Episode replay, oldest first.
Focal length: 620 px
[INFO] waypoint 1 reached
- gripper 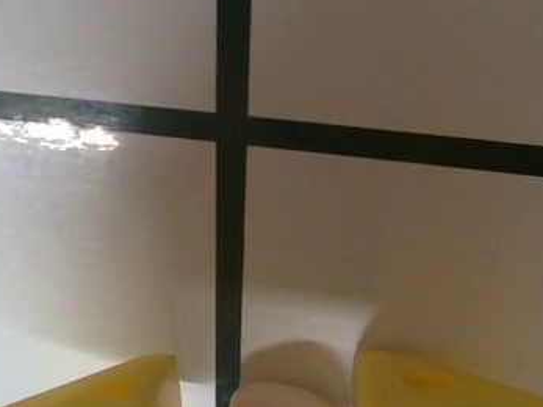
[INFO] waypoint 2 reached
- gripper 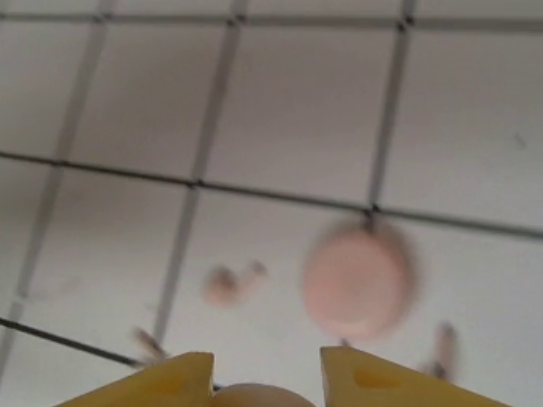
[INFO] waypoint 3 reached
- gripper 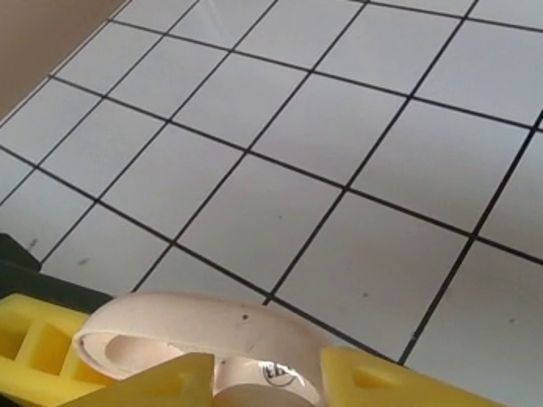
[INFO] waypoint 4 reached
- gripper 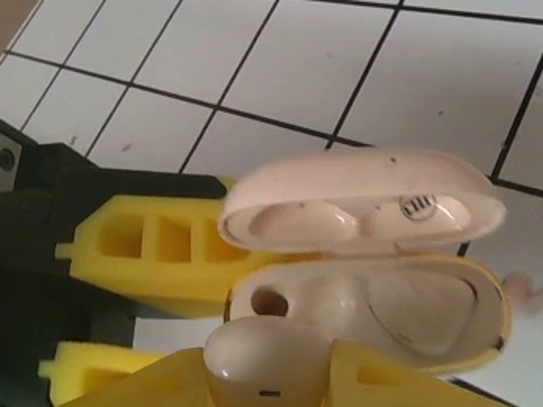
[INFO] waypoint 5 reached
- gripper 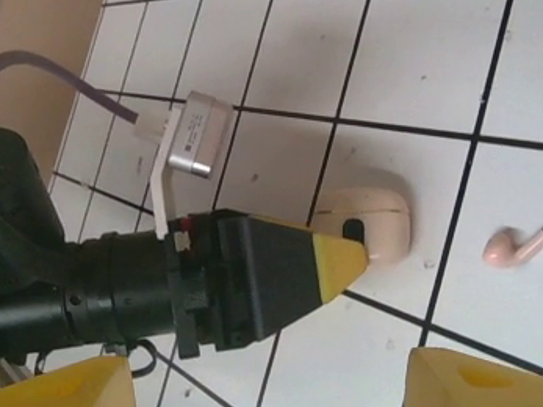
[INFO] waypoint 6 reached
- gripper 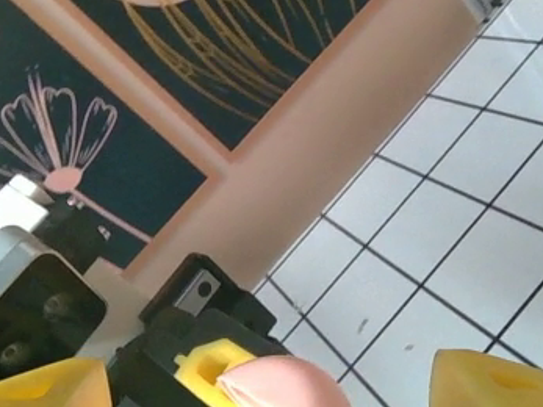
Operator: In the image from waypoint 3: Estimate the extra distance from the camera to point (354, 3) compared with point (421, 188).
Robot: The gap is 5.8 in.
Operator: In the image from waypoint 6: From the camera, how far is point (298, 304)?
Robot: It's about 27.3 in away.
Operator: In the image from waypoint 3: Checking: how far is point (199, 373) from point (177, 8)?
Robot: The distance is about 26.0 in.
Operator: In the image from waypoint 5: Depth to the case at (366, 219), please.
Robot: Maybe 13.2 in.
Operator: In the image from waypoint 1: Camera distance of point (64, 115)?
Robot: It's roughly 3.0 in from the lens.
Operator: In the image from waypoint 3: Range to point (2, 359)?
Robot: Close to 5.4 in.
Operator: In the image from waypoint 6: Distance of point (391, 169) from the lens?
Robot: That's 28.6 in.
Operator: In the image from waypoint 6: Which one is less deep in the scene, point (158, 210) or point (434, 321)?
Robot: Pretty sure it's point (434, 321).
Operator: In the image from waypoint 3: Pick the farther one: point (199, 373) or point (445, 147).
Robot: I'd go with point (445, 147).
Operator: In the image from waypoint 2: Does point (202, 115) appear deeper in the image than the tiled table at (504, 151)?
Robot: Yes.
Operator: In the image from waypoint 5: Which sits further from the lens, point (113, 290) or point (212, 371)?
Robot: Point (212, 371) is deeper.
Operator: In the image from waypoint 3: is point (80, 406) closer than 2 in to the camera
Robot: No.
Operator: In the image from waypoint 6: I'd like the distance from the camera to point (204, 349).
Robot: Looks like 8.0 in.
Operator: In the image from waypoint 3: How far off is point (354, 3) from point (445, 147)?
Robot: The distance is about 8.2 in.
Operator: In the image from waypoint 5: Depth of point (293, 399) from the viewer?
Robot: 14.9 in or so.
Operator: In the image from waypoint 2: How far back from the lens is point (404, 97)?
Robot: About 12.2 in.
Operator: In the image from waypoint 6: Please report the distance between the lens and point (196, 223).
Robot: Close to 31.2 in.
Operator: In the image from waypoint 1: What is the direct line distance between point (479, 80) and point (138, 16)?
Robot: About 1.5 in, straight-line.
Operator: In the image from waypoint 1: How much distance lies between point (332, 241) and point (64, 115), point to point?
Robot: It comes to 1.5 in.
